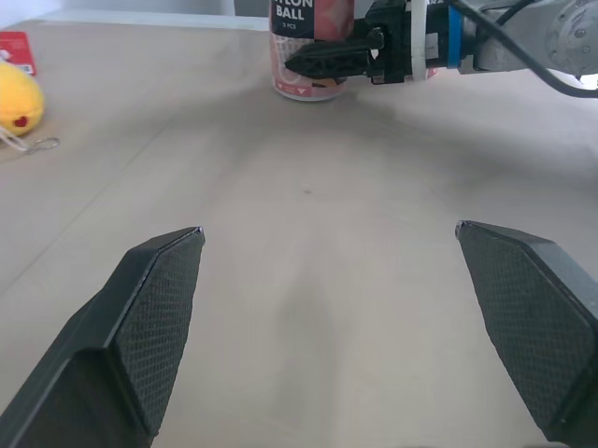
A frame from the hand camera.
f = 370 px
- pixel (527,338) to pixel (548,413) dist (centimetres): 1.3
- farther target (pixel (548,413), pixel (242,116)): pixel (242,116)
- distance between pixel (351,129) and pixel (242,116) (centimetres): 10.2
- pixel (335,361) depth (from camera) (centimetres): 15.7
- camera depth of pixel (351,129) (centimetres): 32.9
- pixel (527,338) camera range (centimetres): 7.1
